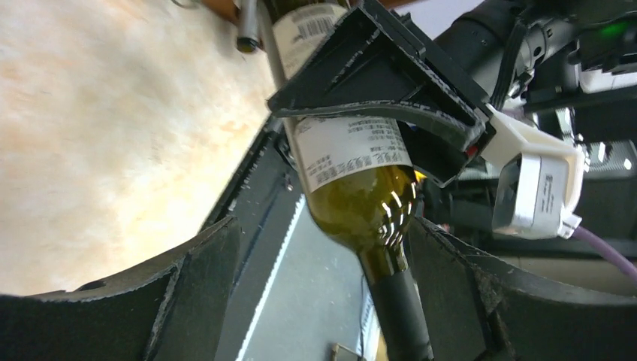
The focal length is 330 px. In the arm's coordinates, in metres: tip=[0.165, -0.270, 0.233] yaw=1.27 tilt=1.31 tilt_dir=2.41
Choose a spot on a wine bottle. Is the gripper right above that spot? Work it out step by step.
Wine bottle: at (350, 156)
Where the gripper would land: (91, 233)
Offset right in the picture ~ 0.034 m
Offset up in the picture ~ 0.041 m
Picture right, in the arm's axes = (cos(yaw), sin(yaw)) = (cos(1.27), sin(1.27)) = (0.296, 0.955)
Picture up, in the arm's axes = (-sin(yaw), cos(yaw)) = (-0.955, 0.296)
Move = offset right * picture right + offset up * picture up = 0.034 * (0.296, 0.955) + 0.041 * (-0.955, 0.296) = (-0.029, 0.045) m
Target = tip + move = (0.165, -0.270) + (-0.029, 0.045) = (0.136, -0.225) m
Length of the move = sqrt((-0.029)**2 + 0.045**2) = 0.054 m
Lined up (within 0.02 m)? 0.054 >= 0.02, so no
